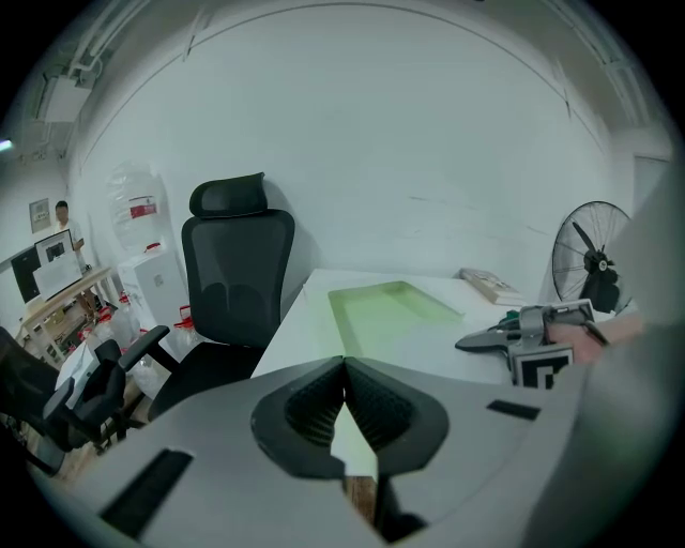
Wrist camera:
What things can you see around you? I can see an office chair, a table with a shallow tray on it, a fan, large water bottles, another hand-held gripper and a person in the background.
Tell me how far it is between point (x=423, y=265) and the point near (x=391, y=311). 39.3 cm
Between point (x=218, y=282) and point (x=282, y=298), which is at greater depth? Point (x=282, y=298)
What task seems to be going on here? Handling something at a table with two grippers
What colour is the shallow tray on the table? The tray is pale green.
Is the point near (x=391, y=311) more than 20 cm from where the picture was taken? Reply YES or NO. YES
